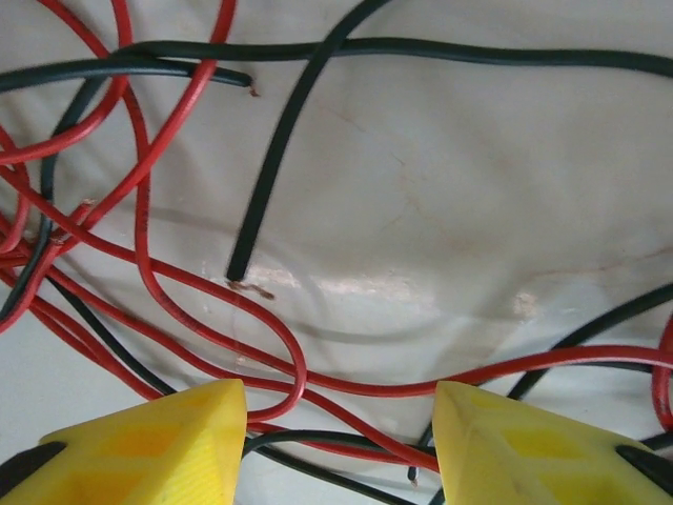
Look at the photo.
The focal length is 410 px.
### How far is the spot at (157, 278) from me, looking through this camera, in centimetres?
13.0 centimetres.

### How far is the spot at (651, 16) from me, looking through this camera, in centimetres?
7.9 centimetres.

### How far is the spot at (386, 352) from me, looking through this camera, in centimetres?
12.2 centimetres.

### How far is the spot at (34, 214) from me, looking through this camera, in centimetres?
13.0 centimetres.

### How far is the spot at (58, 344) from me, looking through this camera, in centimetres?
15.3 centimetres.

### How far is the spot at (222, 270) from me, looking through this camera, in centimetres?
12.3 centimetres.

